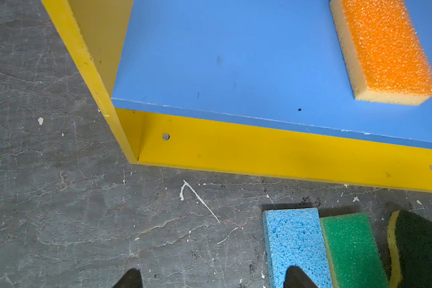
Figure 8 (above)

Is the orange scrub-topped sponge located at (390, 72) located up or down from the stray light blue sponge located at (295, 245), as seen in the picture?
up
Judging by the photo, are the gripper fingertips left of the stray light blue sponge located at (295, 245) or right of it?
left
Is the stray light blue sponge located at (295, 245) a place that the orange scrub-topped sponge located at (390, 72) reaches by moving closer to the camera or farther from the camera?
farther
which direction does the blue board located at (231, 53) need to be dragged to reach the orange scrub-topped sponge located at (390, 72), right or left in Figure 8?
right
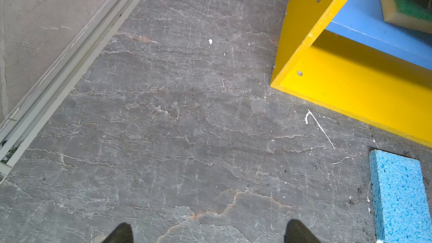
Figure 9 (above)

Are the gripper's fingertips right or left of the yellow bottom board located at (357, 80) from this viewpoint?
left
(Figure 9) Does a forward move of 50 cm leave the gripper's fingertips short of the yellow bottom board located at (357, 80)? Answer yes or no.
no
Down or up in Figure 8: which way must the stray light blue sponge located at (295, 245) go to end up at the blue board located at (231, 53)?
up
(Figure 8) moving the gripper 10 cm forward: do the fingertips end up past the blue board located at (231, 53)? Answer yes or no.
no
